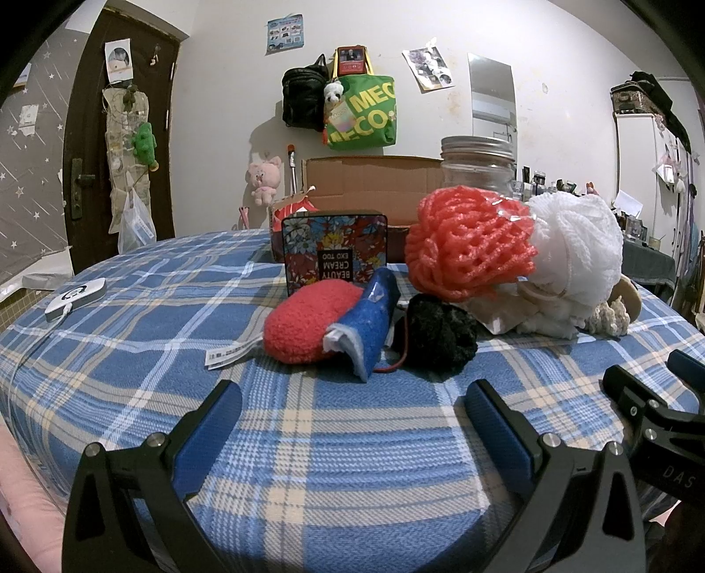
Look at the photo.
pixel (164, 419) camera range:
9 cm
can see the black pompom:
yes
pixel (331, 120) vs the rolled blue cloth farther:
pixel (331, 120)
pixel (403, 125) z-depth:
115 cm
